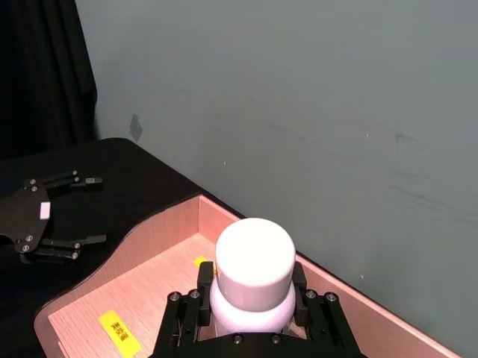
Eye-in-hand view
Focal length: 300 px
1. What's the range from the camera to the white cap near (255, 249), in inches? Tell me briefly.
Along the camera's viewing axis, the white cap near (255, 249) is 4.8 in out.
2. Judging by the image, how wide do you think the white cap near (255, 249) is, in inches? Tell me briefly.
From the image, the width of the white cap near (255, 249) is estimated at 1.2 in.
